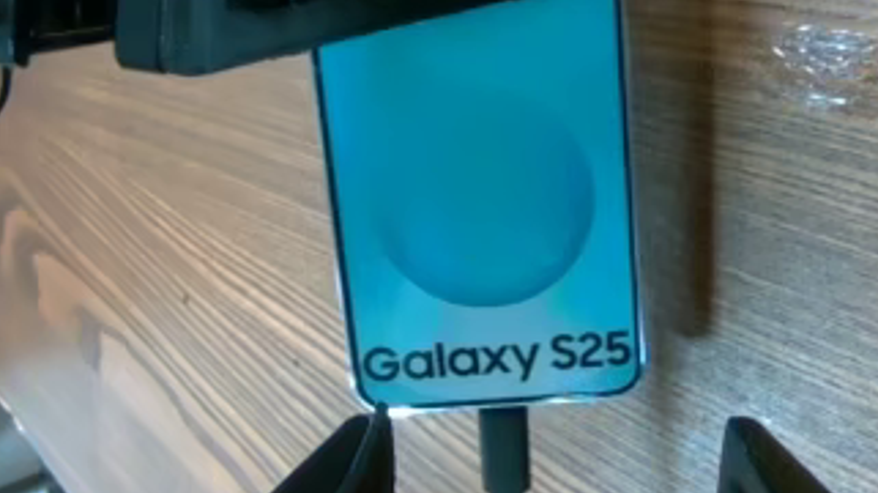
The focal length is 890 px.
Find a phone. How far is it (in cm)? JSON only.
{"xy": [474, 102], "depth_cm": 19.3}
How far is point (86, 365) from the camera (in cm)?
57.7
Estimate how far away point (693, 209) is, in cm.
21.5
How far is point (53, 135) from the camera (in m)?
0.56
